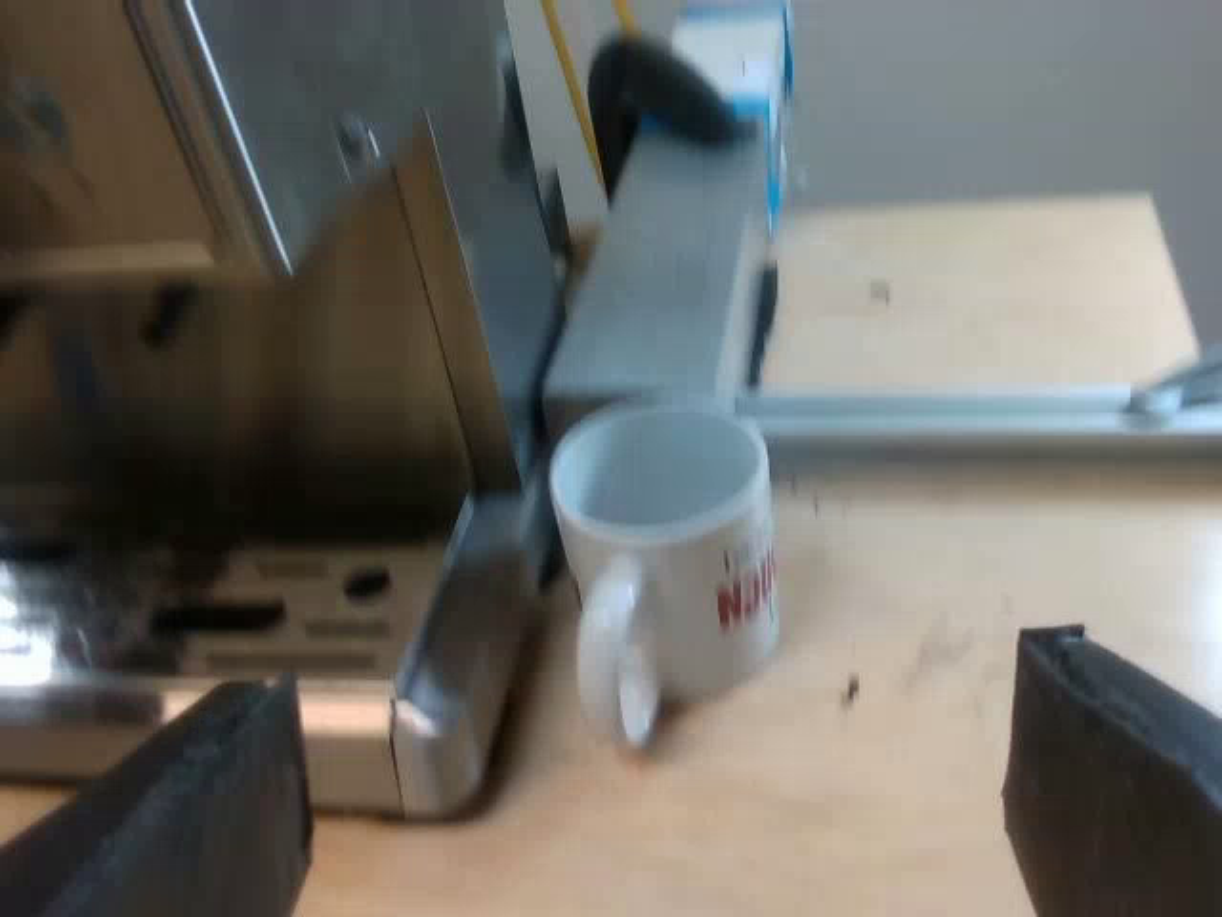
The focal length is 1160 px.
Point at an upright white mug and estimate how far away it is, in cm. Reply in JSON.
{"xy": [669, 554], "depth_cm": 39.7}
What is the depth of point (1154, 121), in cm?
106.4
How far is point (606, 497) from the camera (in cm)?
45.8
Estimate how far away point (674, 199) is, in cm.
64.3
